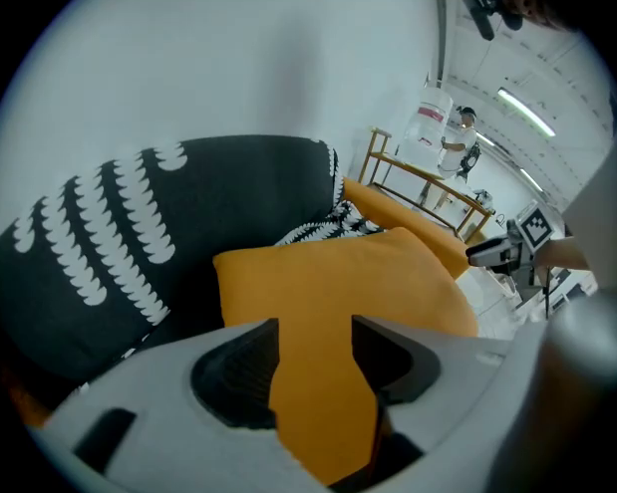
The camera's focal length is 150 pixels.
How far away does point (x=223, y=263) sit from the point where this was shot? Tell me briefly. Roughly 22.7cm.
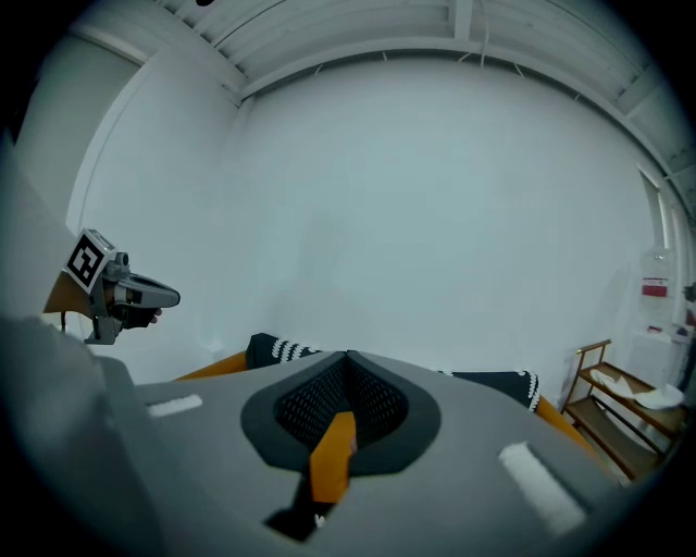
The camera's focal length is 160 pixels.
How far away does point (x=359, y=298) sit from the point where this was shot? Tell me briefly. Roughly 74.5cm.
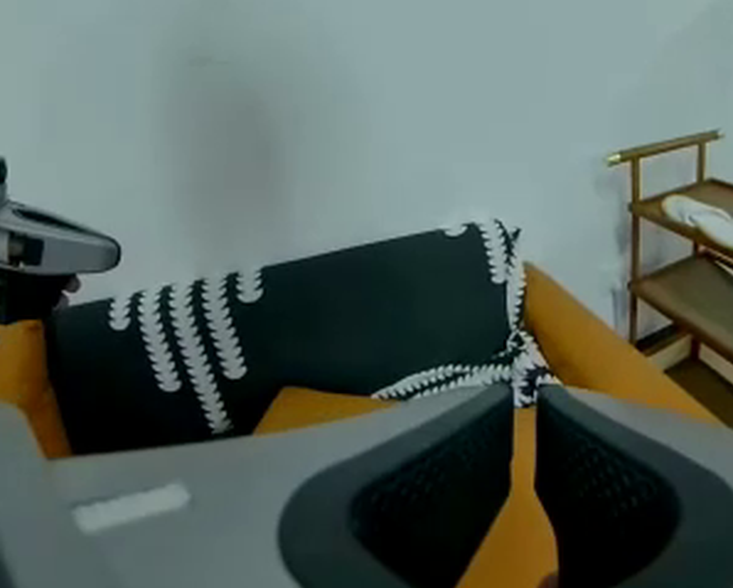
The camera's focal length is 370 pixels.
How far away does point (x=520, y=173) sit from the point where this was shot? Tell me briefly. Roughly 67.9cm.
